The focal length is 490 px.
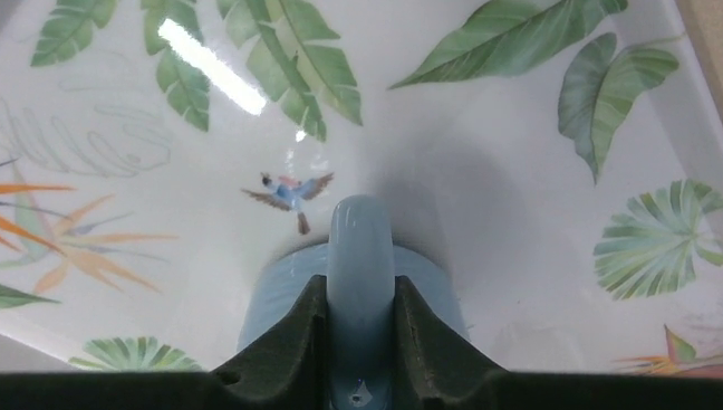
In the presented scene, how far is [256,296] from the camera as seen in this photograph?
0.687ft

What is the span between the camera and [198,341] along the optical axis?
237mm

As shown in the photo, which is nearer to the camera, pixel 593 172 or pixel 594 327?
pixel 593 172

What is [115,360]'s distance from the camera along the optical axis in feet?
0.81

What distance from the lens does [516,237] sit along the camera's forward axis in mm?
202

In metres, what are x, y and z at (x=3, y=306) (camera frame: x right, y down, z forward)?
(-0.163, 0.046, 0.218)

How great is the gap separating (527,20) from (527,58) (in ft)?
0.04

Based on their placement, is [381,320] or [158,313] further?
[158,313]

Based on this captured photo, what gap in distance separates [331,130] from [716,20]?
12.9cm

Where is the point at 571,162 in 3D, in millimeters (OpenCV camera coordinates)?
(78, -16, 180)

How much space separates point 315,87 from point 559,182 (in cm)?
9.9

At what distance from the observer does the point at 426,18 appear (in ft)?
0.48

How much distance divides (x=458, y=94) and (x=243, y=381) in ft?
0.40

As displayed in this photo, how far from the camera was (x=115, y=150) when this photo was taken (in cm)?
17.0

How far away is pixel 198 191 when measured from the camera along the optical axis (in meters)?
0.18

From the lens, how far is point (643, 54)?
0.15 meters

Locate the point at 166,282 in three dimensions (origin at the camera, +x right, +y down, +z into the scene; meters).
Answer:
(-0.085, 0.034, 0.210)

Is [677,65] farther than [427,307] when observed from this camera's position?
Yes

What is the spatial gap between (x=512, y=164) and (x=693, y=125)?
0.06 meters

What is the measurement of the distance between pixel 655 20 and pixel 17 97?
195 millimetres

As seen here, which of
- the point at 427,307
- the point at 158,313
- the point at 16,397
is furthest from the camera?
the point at 158,313

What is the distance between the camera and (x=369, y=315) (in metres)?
0.11

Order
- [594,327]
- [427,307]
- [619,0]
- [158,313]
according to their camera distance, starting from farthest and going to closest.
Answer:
1. [594,327]
2. [158,313]
3. [619,0]
4. [427,307]
